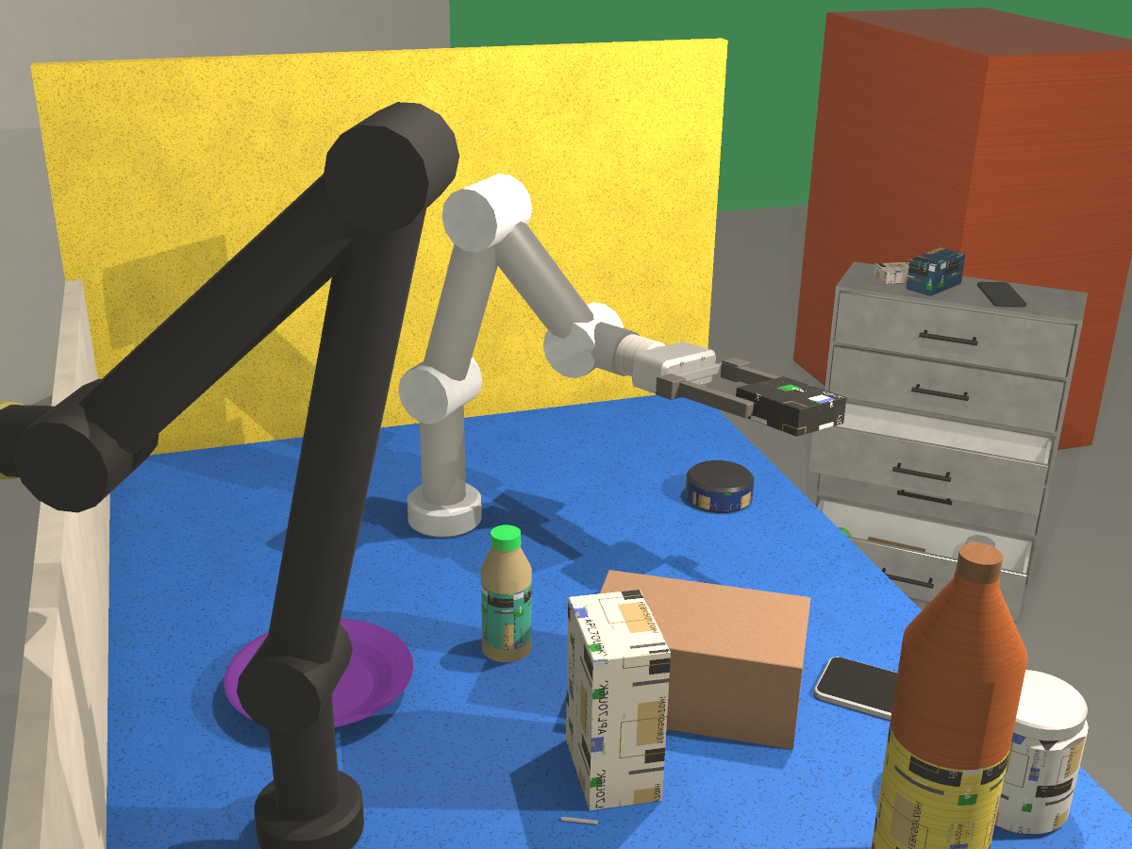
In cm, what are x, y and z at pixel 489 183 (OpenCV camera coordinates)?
(-8.1, -25.4, 134.6)

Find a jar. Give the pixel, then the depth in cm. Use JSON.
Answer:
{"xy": [1042, 756], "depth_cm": 104.4}

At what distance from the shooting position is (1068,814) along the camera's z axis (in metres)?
1.10

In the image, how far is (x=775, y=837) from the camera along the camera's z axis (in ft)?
3.54

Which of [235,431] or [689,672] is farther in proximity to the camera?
[235,431]

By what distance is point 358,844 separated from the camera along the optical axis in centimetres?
106.6

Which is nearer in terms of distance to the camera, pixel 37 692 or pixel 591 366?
pixel 37 692

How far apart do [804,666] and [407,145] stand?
0.75 m

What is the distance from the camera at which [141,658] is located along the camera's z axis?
129.8 centimetres

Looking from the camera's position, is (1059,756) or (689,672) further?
(689,672)

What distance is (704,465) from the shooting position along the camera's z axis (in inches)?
64.14

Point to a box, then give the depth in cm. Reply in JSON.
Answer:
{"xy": [616, 698], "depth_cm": 106.0}

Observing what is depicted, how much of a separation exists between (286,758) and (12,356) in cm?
326.6

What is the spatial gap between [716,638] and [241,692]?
0.44m

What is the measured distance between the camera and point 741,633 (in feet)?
3.91

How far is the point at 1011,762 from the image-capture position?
1058 millimetres

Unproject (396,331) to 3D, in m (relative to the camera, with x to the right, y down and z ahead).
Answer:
(-0.114, -0.063, 0.863)

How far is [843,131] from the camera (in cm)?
390.8

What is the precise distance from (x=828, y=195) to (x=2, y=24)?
2505 millimetres
